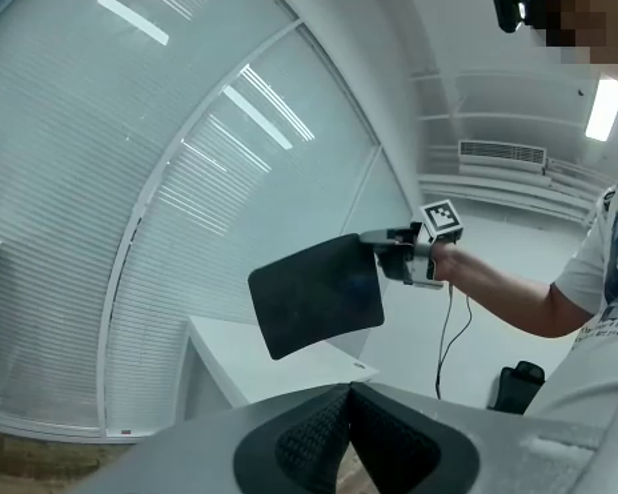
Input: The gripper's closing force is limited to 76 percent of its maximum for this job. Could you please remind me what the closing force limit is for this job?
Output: 76 percent of maximum
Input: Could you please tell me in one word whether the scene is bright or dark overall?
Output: Bright
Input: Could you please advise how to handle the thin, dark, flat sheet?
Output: Grip it gently by an edge and keep it from bending too far.
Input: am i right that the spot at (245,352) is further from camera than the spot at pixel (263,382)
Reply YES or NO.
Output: YES
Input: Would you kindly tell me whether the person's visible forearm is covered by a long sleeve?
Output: No, the forearm is bare.
